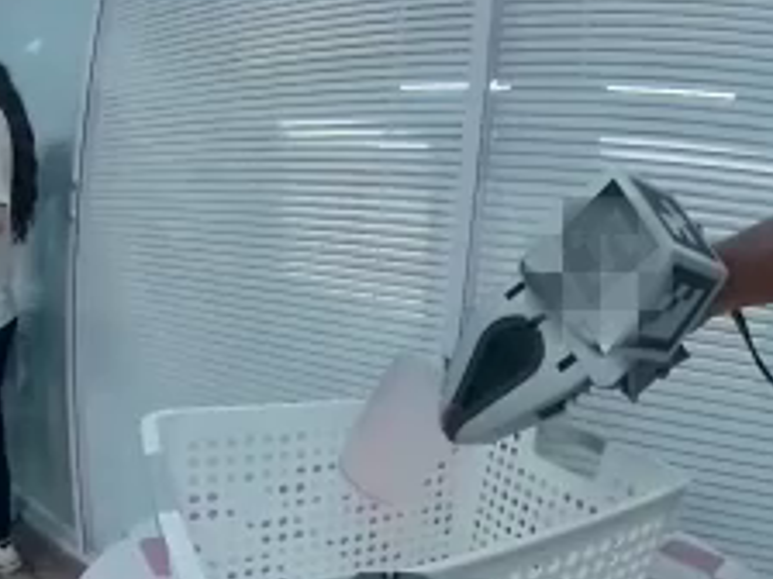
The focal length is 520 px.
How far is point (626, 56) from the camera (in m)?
0.78
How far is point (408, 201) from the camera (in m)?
0.95
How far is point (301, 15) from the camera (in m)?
1.01
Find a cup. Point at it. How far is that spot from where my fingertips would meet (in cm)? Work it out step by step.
Where the fingertips would meet: at (431, 561), depth ≈ 11.0 cm
Cup: at (391, 435), depth ≈ 36.5 cm
Ahead = object depth − fingertip depth = 36.5 − 11.0 = 25.5 cm
Right of the fingertips ≈ -1.1 cm
Down from the fingertips ≈ 2.7 cm
Total distance = √(ahead² + right² + down²) = √(25.5² + (-1.1)² + 2.7²) = 25.7 cm
